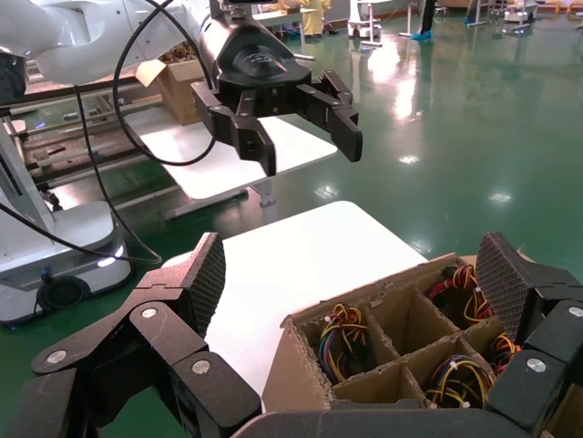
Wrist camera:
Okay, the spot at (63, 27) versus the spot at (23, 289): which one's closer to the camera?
the spot at (63, 27)

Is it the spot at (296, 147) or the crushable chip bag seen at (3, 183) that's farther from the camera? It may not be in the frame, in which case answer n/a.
n/a

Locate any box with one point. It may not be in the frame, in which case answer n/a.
(298, 383)

